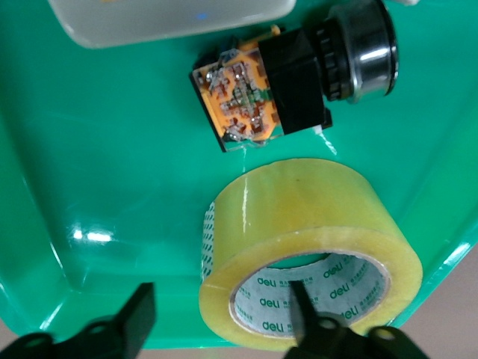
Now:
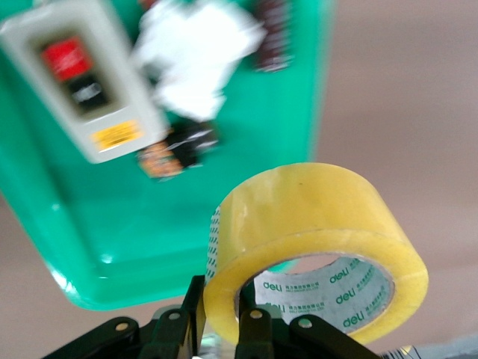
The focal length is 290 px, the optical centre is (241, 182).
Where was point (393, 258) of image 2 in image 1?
moved
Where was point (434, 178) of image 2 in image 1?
out of view
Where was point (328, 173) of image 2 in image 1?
moved
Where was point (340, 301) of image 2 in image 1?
moved
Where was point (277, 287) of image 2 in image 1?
moved
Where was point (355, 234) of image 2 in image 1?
moved
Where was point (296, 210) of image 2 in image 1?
moved
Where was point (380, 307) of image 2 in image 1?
moved
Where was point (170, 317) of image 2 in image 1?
on the gripper
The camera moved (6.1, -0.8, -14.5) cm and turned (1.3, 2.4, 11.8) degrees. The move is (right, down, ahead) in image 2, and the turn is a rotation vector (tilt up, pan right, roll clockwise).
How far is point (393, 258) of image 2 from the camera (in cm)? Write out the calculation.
Same point in image 1: it moved, so can't triangulate
Estimated depth ≈ 12.6 cm
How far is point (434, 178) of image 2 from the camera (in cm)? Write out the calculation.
Same point in image 1: out of view, so can't triangulate
Estimated depth ≈ 37.9 cm
